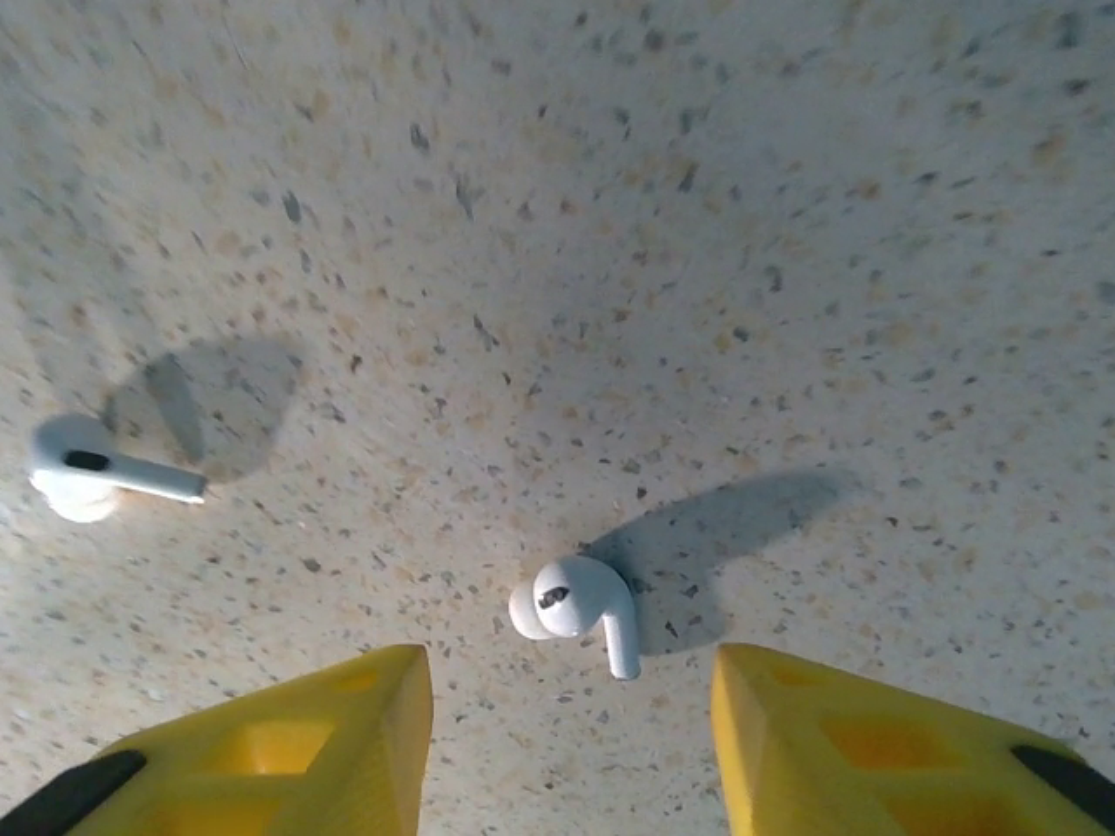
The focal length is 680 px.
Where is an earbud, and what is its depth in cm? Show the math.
Location: (579, 591)
Edge pixels: (574, 635), (606, 564)
Apparent size = sqrt((606 - 574)**2 + (635 - 564)**2) = 78 px
Physical size ~ 1.5 cm
Distance from the camera = focal length * physical size / apparent size = 680 * 1.5 / 78 = 13.1 cm
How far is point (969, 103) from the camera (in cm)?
10.2
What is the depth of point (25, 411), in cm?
14.3
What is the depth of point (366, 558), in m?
0.145
